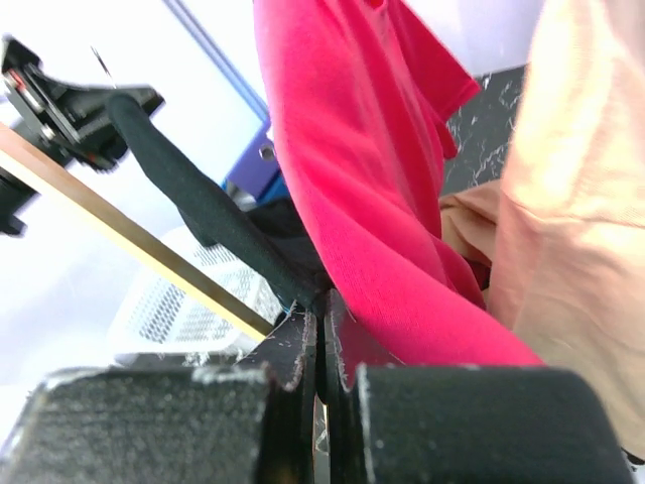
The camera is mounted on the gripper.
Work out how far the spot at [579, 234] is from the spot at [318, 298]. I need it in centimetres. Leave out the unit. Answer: 11
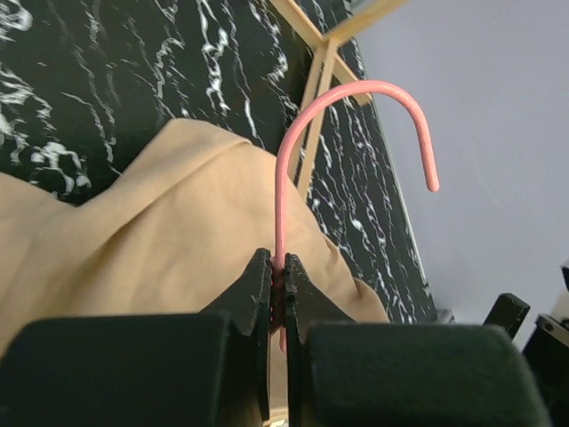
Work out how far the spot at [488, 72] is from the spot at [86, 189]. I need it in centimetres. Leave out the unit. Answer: 69
